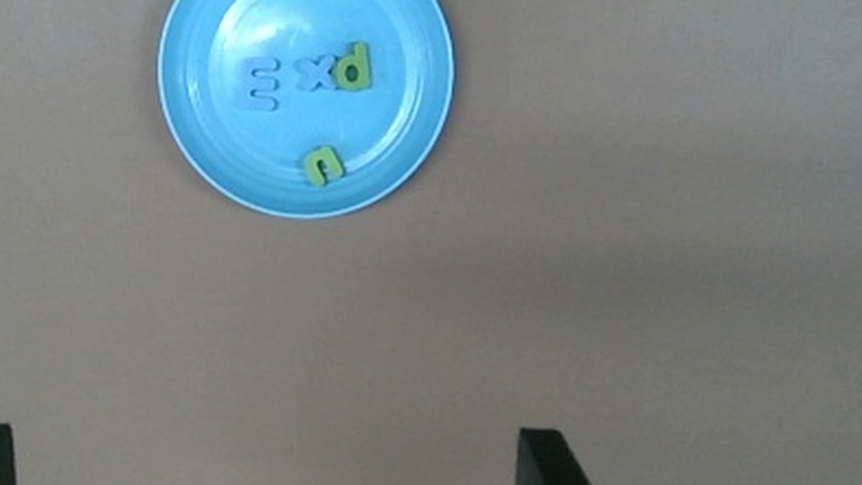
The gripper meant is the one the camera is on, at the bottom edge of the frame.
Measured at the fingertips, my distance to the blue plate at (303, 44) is 44.5 centimetres.
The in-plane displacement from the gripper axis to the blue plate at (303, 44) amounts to 0.1 centimetres left and 10.0 centimetres up.
